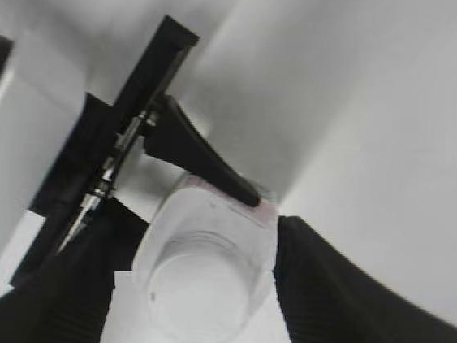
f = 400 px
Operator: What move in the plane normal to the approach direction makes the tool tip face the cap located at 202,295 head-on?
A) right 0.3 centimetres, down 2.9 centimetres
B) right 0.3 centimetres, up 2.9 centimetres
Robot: A
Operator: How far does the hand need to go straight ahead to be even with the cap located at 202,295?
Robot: 1.1 centimetres
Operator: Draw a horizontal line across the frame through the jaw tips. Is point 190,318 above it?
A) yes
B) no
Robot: B
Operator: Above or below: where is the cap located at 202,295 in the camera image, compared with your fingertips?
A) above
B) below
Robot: B
